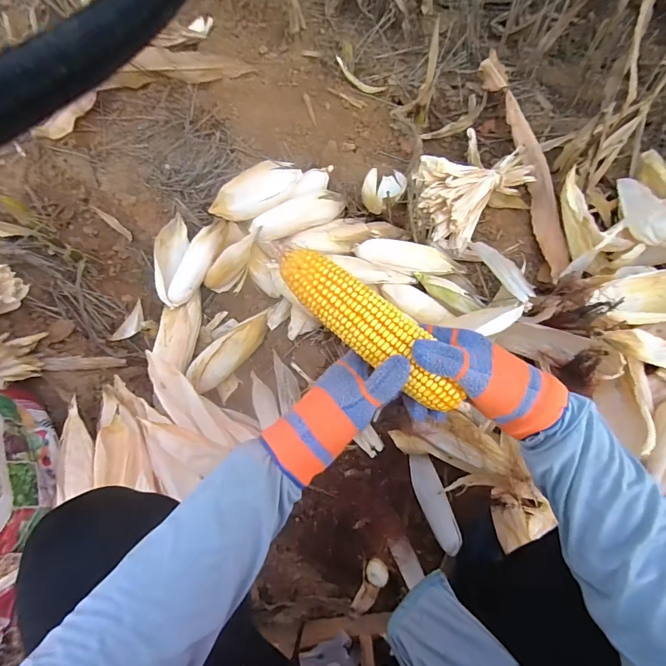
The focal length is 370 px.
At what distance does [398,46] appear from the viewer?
3.474ft

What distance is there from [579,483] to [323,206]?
70.7cm

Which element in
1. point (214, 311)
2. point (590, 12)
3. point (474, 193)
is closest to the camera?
point (474, 193)

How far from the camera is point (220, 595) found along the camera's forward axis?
268 mm

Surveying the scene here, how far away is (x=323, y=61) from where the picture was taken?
1068 millimetres

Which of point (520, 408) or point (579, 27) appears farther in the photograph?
point (579, 27)

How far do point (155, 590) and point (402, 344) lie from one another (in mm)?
245

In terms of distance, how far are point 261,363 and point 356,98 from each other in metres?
0.759

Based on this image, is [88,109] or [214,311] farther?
[88,109]

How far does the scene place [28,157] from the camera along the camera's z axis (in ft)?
3.436

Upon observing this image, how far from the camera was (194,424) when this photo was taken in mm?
711

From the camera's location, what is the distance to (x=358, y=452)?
737mm

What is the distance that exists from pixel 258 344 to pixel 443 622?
580 millimetres

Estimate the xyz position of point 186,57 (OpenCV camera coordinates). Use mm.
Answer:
(-383, -722, 980)

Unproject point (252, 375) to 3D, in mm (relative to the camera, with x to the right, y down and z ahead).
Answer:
(-178, 95, 829)

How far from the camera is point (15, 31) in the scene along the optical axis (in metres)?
1.172

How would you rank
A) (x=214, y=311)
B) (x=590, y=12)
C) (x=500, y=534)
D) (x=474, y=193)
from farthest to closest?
(x=590, y=12) > (x=214, y=311) > (x=474, y=193) > (x=500, y=534)

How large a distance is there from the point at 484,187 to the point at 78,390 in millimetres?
958

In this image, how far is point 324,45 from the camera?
3.645 ft

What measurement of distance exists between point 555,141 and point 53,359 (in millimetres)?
1245

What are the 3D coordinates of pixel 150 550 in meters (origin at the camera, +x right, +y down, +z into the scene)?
(-0.132, 0.157, 0.270)

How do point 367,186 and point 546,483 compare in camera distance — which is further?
point 367,186

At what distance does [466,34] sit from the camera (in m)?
0.955
